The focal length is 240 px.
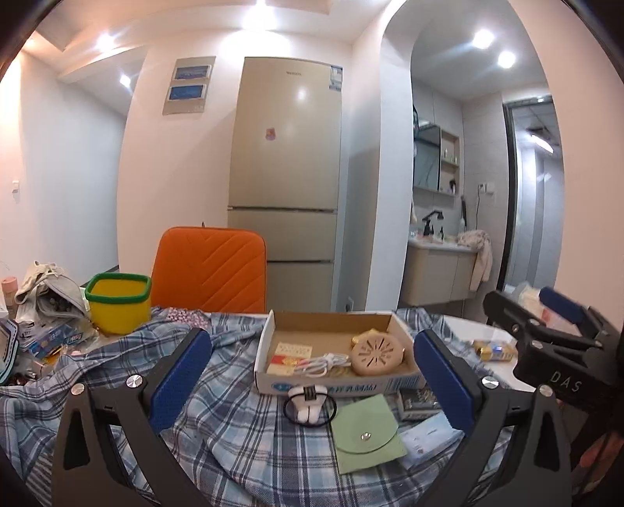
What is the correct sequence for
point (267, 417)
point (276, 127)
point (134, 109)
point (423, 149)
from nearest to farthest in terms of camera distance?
point (267, 417), point (276, 127), point (134, 109), point (423, 149)

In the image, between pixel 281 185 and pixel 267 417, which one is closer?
pixel 267 417

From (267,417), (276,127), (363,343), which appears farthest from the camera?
(276,127)

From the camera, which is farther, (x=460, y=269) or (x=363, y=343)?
(x=460, y=269)

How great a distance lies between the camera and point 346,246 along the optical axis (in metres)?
1.68

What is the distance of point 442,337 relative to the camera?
418 millimetres

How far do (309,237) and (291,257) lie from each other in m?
0.13

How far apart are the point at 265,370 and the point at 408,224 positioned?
1.25 metres

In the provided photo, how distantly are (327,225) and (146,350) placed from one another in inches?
38.28

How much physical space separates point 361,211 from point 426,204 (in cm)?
77.3

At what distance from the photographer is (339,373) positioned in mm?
332

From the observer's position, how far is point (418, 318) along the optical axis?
1.661 feet

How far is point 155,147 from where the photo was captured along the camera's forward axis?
1255mm

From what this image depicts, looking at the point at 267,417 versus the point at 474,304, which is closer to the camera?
the point at 267,417

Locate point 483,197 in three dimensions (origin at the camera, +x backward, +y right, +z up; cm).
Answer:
(-166.9, 152.2, 55.6)

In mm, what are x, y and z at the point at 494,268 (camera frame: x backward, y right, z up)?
(-1573, 1535, -65)

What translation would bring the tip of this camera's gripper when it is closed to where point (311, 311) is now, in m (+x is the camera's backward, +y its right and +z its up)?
(-1.078, 0.003, -0.224)

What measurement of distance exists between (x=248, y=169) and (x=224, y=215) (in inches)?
22.69

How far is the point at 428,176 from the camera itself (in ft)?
5.73

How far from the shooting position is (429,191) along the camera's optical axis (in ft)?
5.87

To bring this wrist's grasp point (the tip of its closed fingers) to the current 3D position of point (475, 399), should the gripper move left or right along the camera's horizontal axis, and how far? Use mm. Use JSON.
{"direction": "right", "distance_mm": 53}

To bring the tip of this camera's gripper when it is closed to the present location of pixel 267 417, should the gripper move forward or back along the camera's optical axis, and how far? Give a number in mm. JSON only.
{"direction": "forward", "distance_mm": 101}

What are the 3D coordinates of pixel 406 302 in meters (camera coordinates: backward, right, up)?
(-1.526, 0.650, -0.284)

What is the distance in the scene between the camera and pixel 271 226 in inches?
42.24

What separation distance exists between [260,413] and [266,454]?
6.6cm

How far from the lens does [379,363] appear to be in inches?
12.66

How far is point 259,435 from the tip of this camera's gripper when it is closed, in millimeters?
181
